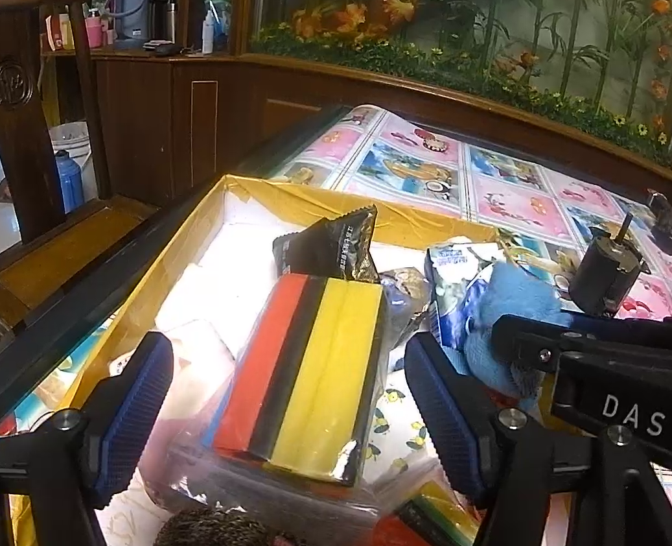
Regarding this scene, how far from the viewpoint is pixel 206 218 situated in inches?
10.81

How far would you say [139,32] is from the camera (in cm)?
121.7

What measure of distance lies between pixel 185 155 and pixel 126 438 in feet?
5.17

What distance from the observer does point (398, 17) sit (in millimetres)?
1148

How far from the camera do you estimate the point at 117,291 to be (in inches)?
9.34

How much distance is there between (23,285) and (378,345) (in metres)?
0.70

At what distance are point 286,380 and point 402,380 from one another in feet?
0.28

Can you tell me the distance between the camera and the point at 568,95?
3.838 ft

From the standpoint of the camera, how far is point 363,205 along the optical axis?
31.6cm

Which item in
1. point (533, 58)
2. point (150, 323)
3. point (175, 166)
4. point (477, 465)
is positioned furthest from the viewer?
point (175, 166)

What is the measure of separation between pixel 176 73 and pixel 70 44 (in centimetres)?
68.4

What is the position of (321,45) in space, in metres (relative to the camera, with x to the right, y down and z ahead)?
(-0.037, -0.807, 1.261)

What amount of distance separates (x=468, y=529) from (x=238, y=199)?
0.908 feet

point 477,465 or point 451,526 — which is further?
point 451,526

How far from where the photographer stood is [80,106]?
1585 mm

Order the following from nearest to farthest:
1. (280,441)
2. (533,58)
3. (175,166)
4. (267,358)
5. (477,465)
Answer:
(477,465) < (280,441) < (267,358) < (533,58) < (175,166)

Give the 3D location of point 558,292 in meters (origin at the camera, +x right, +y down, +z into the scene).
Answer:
(0.211, 0.023, 0.335)

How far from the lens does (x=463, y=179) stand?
516 mm

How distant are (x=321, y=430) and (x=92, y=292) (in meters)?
0.20

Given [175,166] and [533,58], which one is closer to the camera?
[533,58]

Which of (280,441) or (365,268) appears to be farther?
(365,268)

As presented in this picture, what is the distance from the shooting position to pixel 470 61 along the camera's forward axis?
3.960 ft

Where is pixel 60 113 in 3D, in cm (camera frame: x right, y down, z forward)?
(-139.2, -79.1, 155.1)
